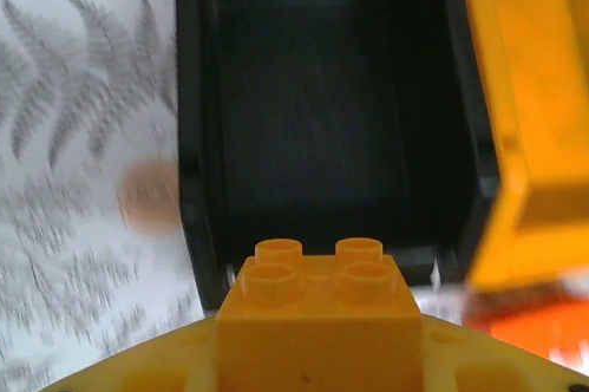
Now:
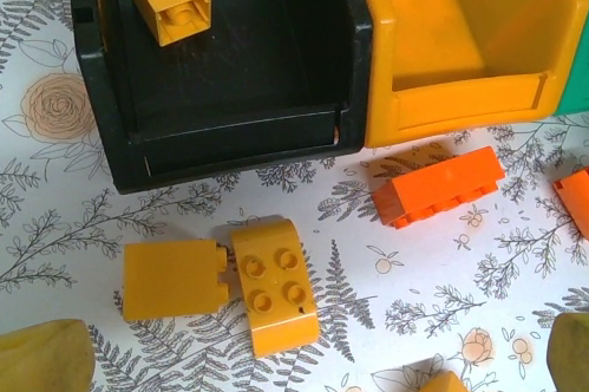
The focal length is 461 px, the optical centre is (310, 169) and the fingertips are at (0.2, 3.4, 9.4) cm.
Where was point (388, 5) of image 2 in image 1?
[522, 163]
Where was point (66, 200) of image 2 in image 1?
[153, 297]
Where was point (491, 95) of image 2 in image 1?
out of view
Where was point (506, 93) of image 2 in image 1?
out of view
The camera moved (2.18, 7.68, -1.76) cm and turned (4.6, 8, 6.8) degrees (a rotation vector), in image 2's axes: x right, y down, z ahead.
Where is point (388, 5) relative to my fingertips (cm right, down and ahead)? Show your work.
In image 1: (522, 163)
Lens distortion: small
With the camera's turn undone = (522, 163) rotated by (-4.6, -8, -6.8) degrees = (448, 179)
Parallax in y = 179 - 5 = 174 px
Pixels from centre = 179 - 169 = 10 px
Depth = (focal length × move down - pixels from centre × move ahead) / parallax = (461 × 7.68 - 10 × (-1.76)) / 174 = (3540.48 - (-17.6)) / 174 = 3558.08 / 174 = 20.4 cm
Right of the camera = (x - centre x) × depth / focal length = (388 - 310) × 20.4 / 461 = 3.5 cm
Down from the camera = (y - centre y) × depth / focal length = (5 - 169) × 20.4 / 461 = -7.3 cm
From the fingertips = (right, down, depth) - fingertips = (3.5, -7.3, 20.4) - (0.2, 3.4, 9.4) = (3.3, -10.7, 11.0) cm
Is that point where the fingertips would close? no
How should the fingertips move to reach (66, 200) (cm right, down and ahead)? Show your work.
In image 1: (153, 297)
Lens distortion: small
With the camera's turn undone = (153, 297) rotated by (-4.6, -8, -6.8) degrees = (92, 370)
Parallax in y = 370 - 200 = 170 px
Pixels from centre = 370 - 169 = 201 px
Depth = (focal length × move down - pixels from centre × move ahead) / parallax = (461 × 7.68 - 201 × (-1.76)) / 170 = (3540.48 - (-353.76)) / 170 = 3894.24 / 170 = 22.9 cm
Right of the camera = (x - centre x) × depth / focal length = (66 - 310) × 22.9 / 461 = -12.1 cm
Down from the camera = (y - centre y) × depth / focal length = (200 - 169) × 22.9 / 461 = 1.5 cm
From the fingertips = (right, down, depth) - fingertips = (-12.1, 1.5, 22.9) - (0.2, 3.4, 9.4) = (-12.3, -1.9, 13.5) cm
Is that point where the fingertips would close? no
